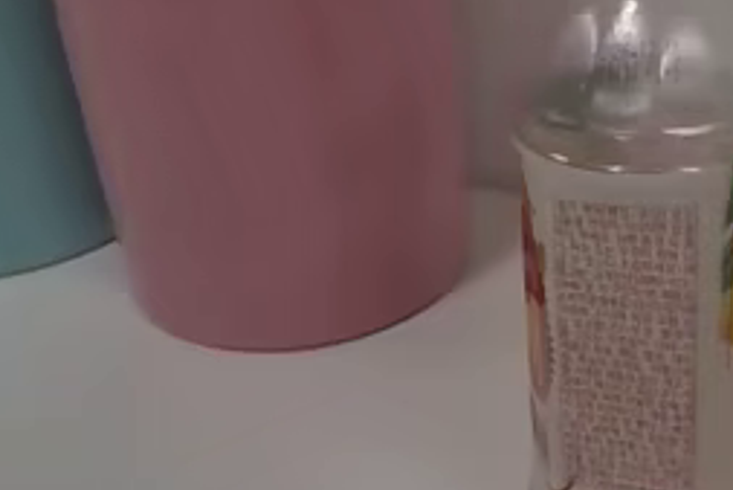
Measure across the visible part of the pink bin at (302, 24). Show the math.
True size ≈ 14.4 cm
Edges: (64, 39), (452, 16)
Apparent size = √((452 − 64)² + (39 − 16)²) = 389 px
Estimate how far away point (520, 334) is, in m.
0.44
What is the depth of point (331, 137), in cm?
41.2
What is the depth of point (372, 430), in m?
0.40
